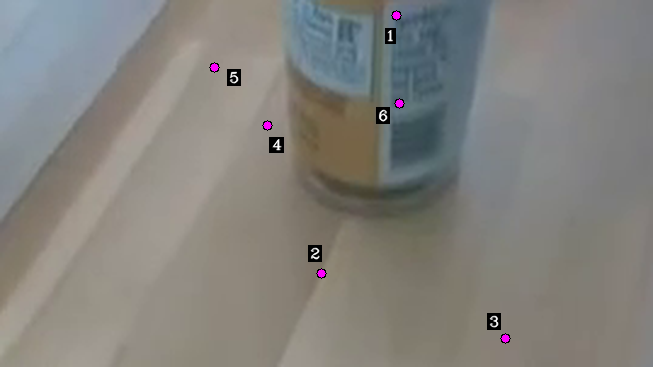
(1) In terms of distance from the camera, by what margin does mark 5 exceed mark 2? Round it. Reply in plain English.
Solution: Taking mark 2 as the reference, mark 5 is farther away by 6 centimeters.
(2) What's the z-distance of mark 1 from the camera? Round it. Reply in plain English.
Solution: Judging by eye, mark 1 is 21 centimeters from the camera.
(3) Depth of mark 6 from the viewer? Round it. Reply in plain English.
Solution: The range from the camera to mark 6 is 23 centimeters.
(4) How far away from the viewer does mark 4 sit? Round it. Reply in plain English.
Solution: Mark 4 lies at roughly 30 centimeters from the camera.
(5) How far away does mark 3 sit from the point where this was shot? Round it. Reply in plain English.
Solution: Mark 3 appears at a camera distance of 24 centimeters.
